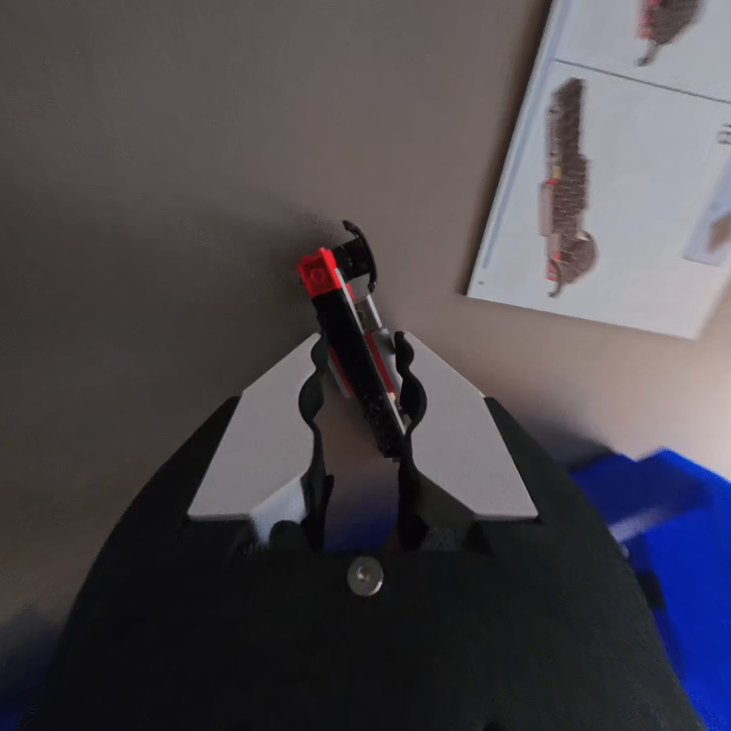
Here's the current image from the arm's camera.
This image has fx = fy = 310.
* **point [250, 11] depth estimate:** 11.8 cm
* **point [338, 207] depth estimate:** 14.1 cm
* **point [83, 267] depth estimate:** 14.8 cm
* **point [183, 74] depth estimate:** 12.4 cm
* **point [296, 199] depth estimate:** 14.0 cm
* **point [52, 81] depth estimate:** 12.5 cm
